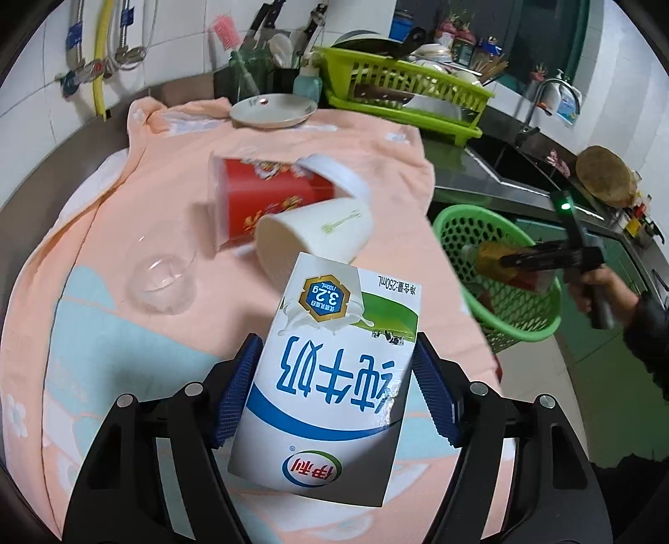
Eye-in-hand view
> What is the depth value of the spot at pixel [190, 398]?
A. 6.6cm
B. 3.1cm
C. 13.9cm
A
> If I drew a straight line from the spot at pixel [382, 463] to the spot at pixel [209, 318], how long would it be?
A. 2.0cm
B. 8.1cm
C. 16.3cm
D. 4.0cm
C
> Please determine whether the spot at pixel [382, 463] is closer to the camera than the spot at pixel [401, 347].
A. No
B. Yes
B
